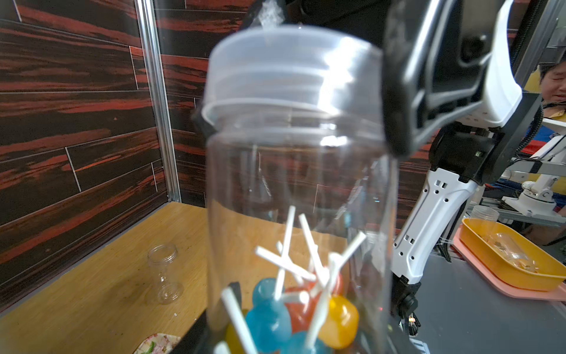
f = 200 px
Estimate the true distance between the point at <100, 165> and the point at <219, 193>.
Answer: That's roughly 68.1 cm.
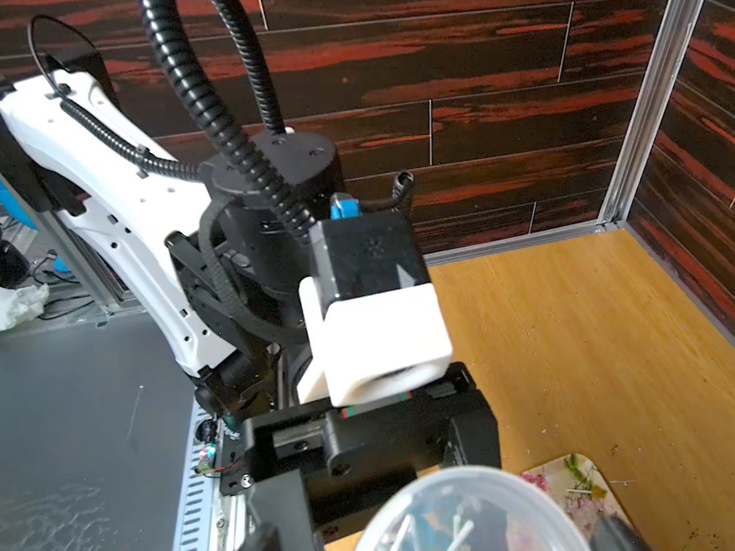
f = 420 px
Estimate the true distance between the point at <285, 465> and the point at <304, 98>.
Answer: That's roughly 59.8 cm.
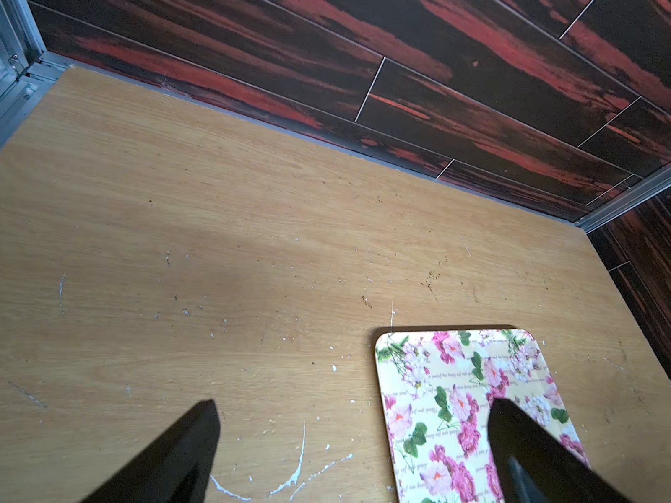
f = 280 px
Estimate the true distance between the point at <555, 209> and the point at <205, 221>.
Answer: That's roughly 81.2 cm.
